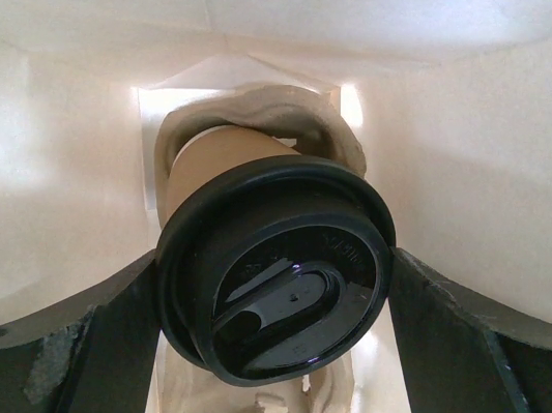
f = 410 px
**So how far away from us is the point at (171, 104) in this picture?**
23.0 cm

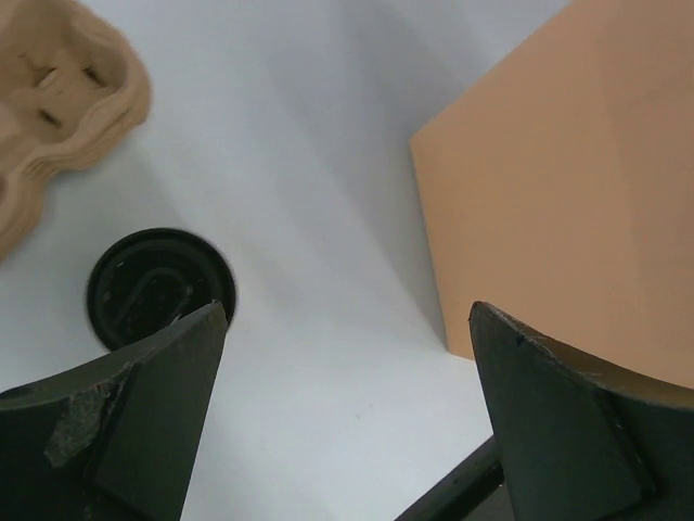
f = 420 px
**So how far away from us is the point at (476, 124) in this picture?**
31.1 cm

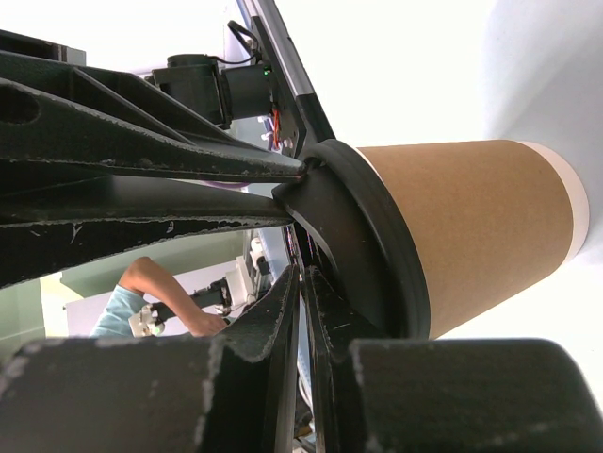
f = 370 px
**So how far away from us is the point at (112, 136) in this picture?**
9.2 cm

